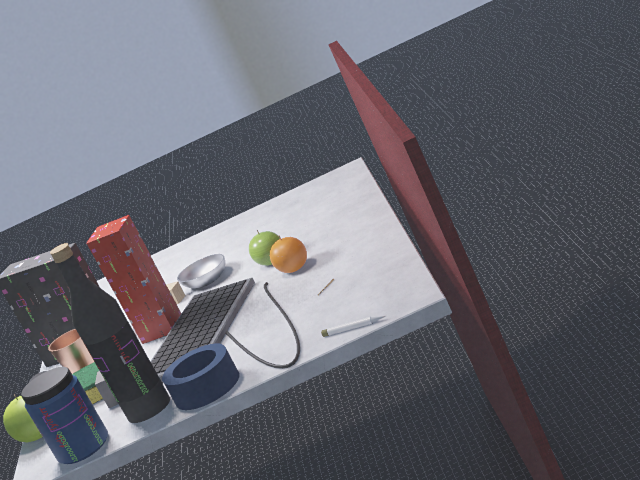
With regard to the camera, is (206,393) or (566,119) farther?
(566,119)

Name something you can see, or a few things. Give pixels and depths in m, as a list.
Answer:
- bottle (112, 343): 1.887 m

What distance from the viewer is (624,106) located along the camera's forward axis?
4.225 meters

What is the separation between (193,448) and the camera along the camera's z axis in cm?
330.6

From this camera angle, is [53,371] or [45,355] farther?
[45,355]

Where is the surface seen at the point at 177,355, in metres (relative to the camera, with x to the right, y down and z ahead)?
(-0.240, 0.194, 2.073)

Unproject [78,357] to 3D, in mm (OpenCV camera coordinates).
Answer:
(-426, 207, 2175)

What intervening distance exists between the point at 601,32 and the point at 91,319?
371.6 centimetres

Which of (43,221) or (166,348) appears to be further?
(43,221)

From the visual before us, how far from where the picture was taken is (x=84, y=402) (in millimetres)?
1895

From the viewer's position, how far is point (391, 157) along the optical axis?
7.298ft

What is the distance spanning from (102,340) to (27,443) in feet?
0.971

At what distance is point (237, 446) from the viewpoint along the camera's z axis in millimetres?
3208

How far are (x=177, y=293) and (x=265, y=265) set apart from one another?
0.182 m

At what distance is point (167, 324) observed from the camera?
221.2 cm

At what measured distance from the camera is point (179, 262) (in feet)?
8.430

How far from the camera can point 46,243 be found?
19.454 feet

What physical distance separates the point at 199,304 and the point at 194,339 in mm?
151
